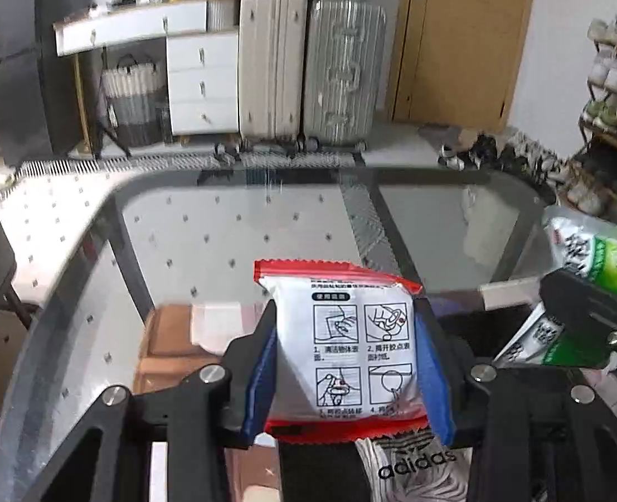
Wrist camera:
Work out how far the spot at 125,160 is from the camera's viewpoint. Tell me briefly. The depth of the spot at 125,160 is 145.9 cm.
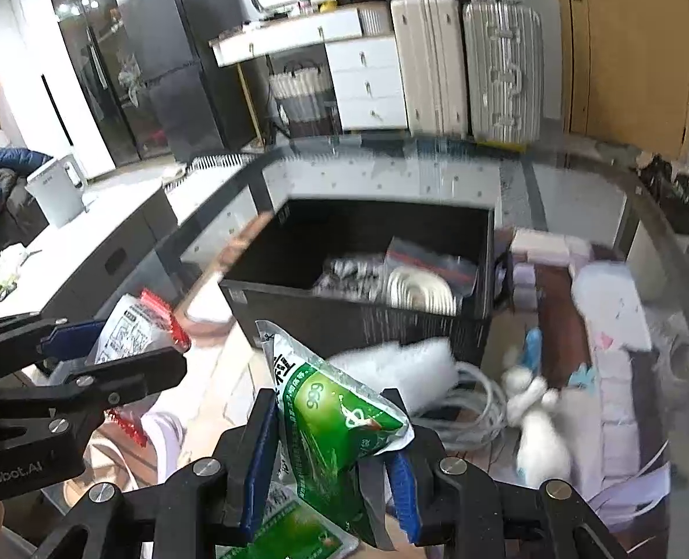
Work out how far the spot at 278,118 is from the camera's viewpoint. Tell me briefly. The depth of the spot at 278,118 is 201.2 cm.
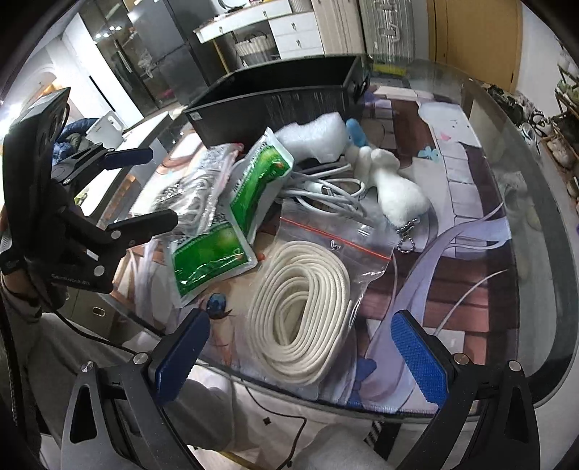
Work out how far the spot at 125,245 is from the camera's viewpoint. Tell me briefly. The depth of the spot at 125,245 is 11.1 cm.
